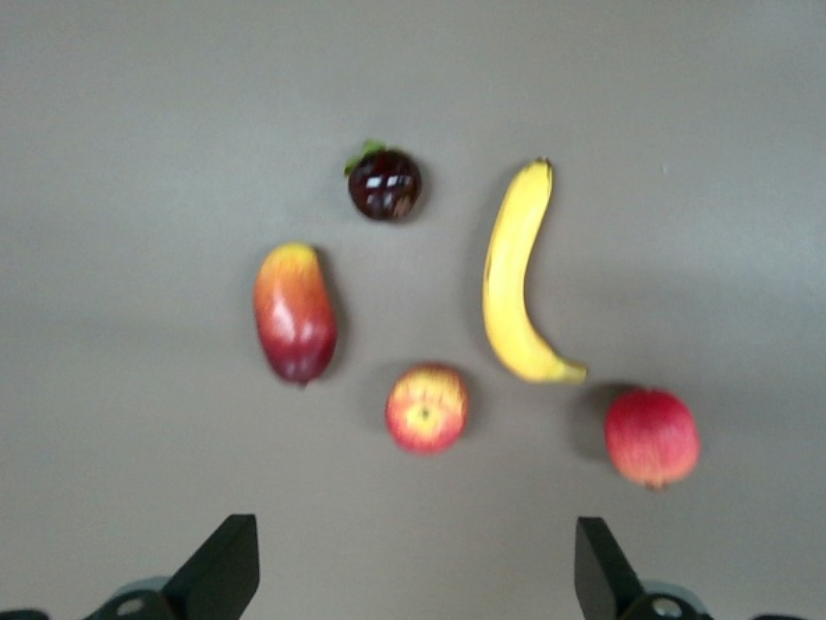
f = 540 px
In the left-right direction, the banana at column 513, row 279 is displaced from the claw by 62 millimetres to the right.
From the end effector fingertips to the apple at column 425, row 407 it is 276 millimetres.
For the arm to point straight at the banana at column 513, row 279, its up/down shift in the gripper's own frame is 87 millimetres up.
